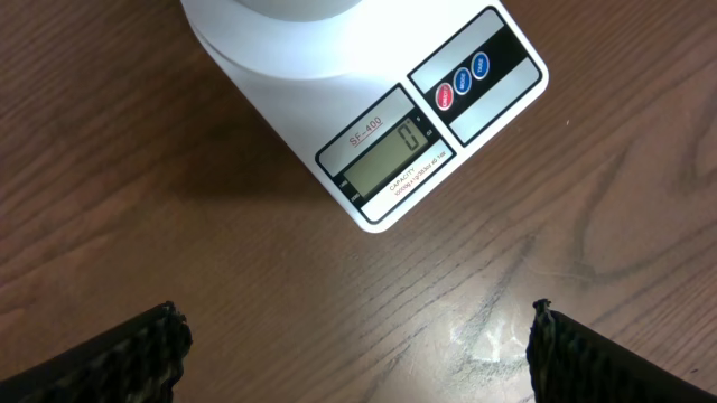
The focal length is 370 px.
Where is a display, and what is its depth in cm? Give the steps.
Pixel: (404, 141)
Edge pixels: (353, 185), (418, 130)
Size in pixels = sqrt((418 - 353)^2 + (185 - 130)^2) = 85 px
Physical size ≈ 5.1 cm
Depth = focal length * physical size / size in pixels = 370 * 5.1 / 85 = 22.2 cm
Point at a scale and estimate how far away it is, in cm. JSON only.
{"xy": [387, 82], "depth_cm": 21.3}
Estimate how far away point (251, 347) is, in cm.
23.3
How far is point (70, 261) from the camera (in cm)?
23.0
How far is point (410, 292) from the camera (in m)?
0.24
